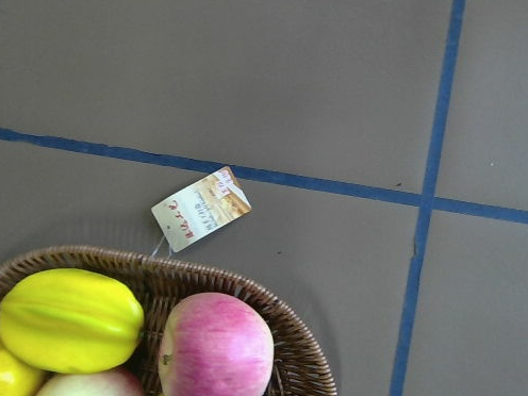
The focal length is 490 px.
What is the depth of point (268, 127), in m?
0.41
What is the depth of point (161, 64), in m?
0.42
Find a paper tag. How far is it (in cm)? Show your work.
Location: (204, 207)
Opposite edges: (163, 229), (238, 187)
Apparent size = √((238 - 163)² + (229 - 187)²) = 86 px
Physical size ≈ 7.0 cm
Distance from the camera = focal length · physical size / apparent size = 490 · 7.0 / 86 = 39.9 cm
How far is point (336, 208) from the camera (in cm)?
39.9
